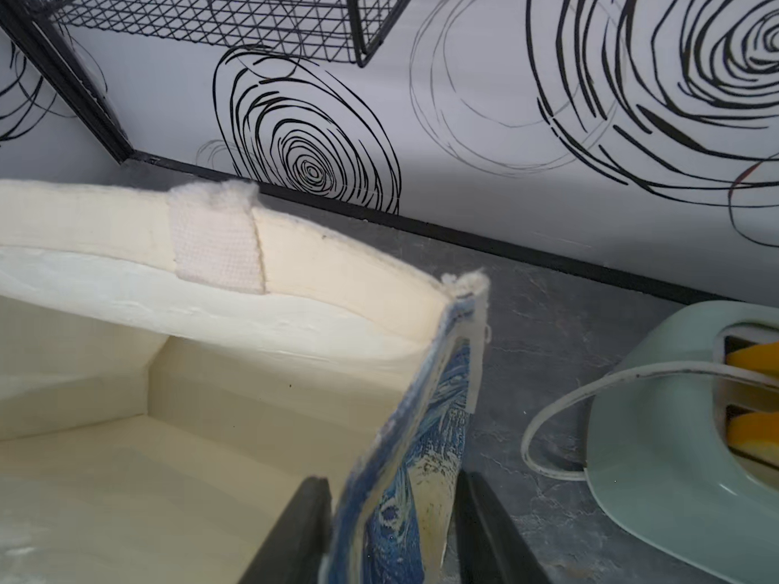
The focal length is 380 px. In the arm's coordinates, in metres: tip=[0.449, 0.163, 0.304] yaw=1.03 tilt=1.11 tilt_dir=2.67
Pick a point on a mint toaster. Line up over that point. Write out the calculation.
Mint toaster: pixel (740, 455)
Spot straight below the gripper: (392, 492)
Error right in the image ≈ 0.169 m
Error up in the image ≈ 0.034 m
Image right, in the arm's axes = (cos(yaw), sin(yaw)) = (cos(1.03), sin(1.03)) = (0.515, 0.857)
Image up, in the arm's axes = (-sin(yaw), cos(yaw)) = (-0.857, 0.515)
Move = error right * image right + error up * image up = 0.169 * (0.515, 0.857) + 0.034 * (-0.857, 0.515) = (0.058, 0.162) m
New position = tip + move = (0.449, 0.163) + (0.058, 0.162) = (0.507, 0.325) m
Length of the move = sqrt(0.058^2 + 0.162^2) = 0.172 m
Lined up already (within 0.02 m)? 0.172 >= 0.02, so no
